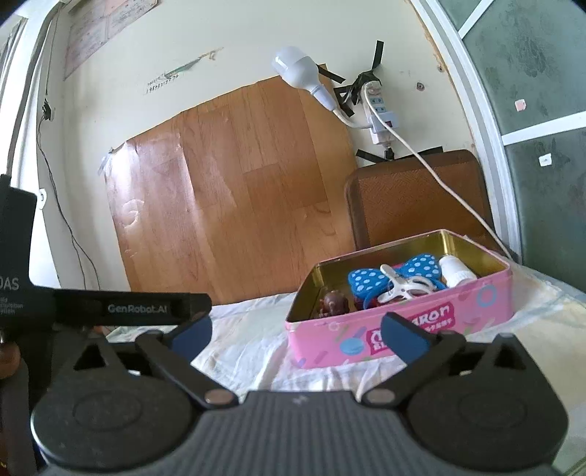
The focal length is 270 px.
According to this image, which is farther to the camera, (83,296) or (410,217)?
(410,217)

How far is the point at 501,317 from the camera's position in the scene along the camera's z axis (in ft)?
0.87

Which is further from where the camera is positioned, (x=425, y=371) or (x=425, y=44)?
(x=425, y=44)

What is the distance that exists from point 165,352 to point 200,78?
2.587 feet

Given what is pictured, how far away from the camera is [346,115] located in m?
0.59

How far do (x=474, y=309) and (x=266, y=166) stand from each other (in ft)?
1.74

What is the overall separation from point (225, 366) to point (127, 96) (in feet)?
2.82

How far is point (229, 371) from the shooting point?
0.37 m

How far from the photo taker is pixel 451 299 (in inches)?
10.75

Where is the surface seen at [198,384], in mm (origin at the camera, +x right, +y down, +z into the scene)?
(-26, 33, 60)

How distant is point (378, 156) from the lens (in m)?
0.60

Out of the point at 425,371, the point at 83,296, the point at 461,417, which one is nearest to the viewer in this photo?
the point at 461,417

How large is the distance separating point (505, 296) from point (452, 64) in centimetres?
59.2

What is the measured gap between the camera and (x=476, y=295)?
0.874 feet

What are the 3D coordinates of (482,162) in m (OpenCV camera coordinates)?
(0.458, -0.231, 0.548)

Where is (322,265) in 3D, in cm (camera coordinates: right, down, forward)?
(4.8, 2.5, 60.2)

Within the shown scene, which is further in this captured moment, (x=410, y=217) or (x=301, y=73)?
(x=410, y=217)

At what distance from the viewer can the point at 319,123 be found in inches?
23.20

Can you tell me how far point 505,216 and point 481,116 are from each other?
246mm

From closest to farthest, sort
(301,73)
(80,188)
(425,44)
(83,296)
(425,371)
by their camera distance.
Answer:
(425,371), (83,296), (301,73), (425,44), (80,188)

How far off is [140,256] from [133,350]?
78.9 centimetres

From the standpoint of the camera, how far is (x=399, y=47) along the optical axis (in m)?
0.53

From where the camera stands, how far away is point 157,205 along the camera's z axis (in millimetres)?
687
